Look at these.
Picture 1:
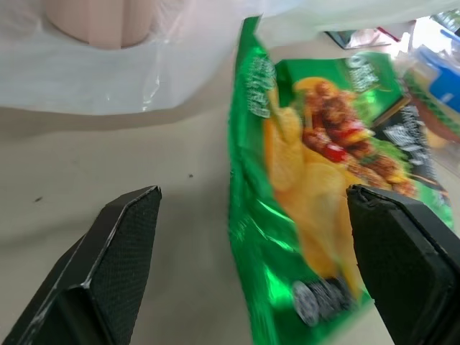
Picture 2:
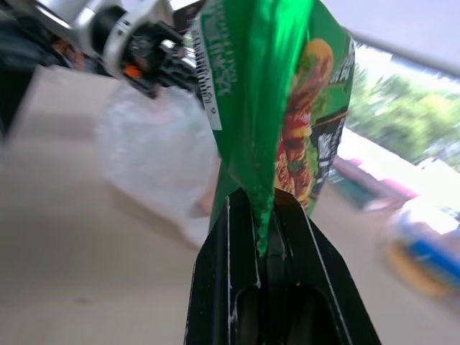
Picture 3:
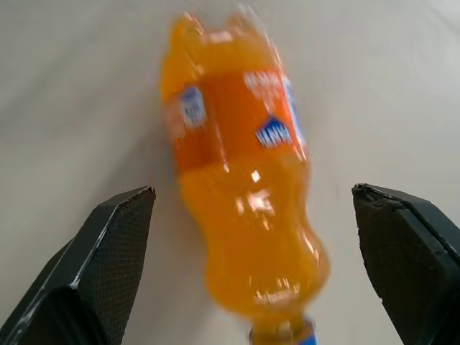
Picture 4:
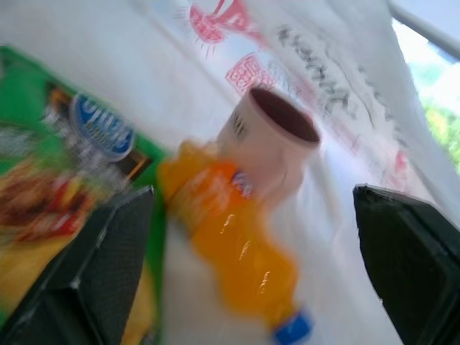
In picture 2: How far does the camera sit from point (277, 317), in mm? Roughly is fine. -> Approximately 62 millimeters.
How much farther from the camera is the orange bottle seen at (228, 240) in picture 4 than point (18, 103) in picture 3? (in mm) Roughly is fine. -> 41 millimeters.
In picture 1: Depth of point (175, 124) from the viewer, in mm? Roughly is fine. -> Approximately 151 millimeters.
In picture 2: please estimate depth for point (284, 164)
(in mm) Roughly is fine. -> Approximately 114 millimeters.
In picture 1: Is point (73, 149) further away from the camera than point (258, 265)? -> Yes.
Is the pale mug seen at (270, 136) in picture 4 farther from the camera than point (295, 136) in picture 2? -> Yes.
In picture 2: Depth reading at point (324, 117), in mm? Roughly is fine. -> Approximately 123 millimeters.
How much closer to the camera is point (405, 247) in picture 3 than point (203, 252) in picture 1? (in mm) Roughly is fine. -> 42 millimeters.
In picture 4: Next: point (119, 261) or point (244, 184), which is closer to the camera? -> Point (119, 261).
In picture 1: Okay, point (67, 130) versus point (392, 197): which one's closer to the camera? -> Point (392, 197).
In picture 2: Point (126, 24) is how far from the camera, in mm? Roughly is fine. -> Approximately 240 millimeters.
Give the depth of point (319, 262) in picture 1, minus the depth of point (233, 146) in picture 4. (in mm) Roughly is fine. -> -88 millimeters.
